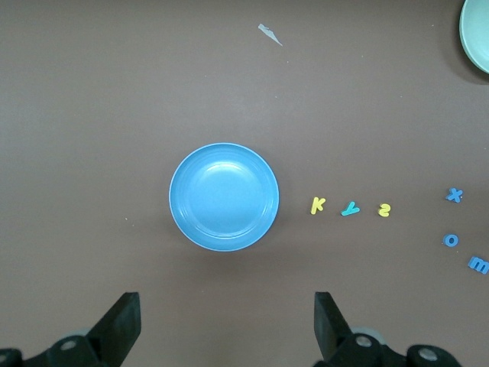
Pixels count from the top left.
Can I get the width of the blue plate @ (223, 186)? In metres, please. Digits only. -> 0.196
